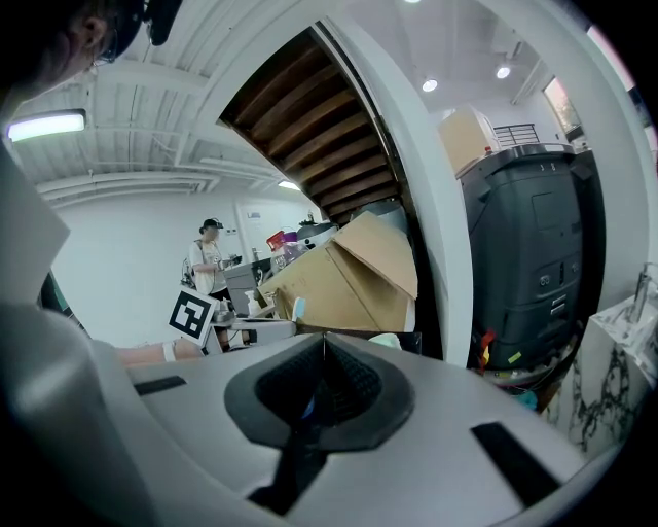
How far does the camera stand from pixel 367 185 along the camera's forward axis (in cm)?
202.8

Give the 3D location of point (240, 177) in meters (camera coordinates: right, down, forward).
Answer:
(-1.571, -1.459, 2.387)

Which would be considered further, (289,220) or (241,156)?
(289,220)

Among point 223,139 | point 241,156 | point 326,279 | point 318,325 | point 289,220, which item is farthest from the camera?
point 289,220

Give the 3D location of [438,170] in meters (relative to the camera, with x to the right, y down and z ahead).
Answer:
(0.369, -0.296, 0.414)

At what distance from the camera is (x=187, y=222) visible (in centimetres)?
192.0

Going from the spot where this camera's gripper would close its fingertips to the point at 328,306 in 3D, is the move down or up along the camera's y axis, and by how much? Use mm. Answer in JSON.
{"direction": "down", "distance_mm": 98}

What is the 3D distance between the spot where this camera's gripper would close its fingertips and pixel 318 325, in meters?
0.50

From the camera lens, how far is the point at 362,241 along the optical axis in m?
0.43

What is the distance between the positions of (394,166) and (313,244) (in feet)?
5.11

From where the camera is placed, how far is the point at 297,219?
4022 millimetres

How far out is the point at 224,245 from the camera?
241.3 cm

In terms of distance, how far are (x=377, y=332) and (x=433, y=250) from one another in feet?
2.18

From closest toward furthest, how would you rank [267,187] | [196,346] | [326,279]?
[196,346] < [326,279] < [267,187]

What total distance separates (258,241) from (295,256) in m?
2.53

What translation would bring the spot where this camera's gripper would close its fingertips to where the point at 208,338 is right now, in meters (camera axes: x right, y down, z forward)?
(-0.159, 0.057, 0.064)

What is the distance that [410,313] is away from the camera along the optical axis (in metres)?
0.66

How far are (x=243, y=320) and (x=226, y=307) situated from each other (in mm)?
38

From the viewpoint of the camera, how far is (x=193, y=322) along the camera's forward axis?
16.1 centimetres

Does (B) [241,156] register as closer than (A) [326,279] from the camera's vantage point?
No

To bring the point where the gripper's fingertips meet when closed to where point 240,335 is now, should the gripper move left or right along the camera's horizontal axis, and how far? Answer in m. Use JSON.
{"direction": "left", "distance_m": 0.124}

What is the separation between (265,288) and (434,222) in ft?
2.61

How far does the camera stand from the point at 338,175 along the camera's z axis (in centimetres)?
196.9

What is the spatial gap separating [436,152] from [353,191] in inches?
73.37

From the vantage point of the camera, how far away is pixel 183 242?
73.18 inches

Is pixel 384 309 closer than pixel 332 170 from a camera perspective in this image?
Yes

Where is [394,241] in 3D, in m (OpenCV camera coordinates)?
(0.261, -0.070, 0.583)
